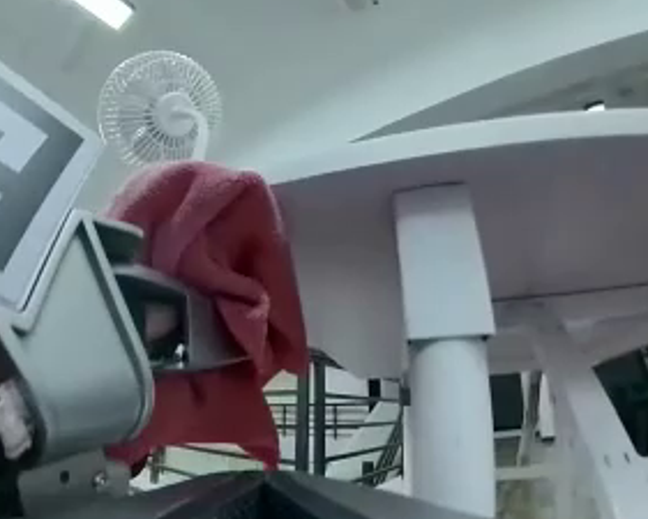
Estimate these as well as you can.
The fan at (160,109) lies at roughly 0.329 m from the camera.
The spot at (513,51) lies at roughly 1.612 m from the camera.
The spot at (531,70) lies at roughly 1.551 m from the camera.
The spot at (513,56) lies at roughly 1.606 m from the camera.
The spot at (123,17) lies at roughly 1.675 m from the camera.
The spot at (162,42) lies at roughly 2.657 m from the camera.
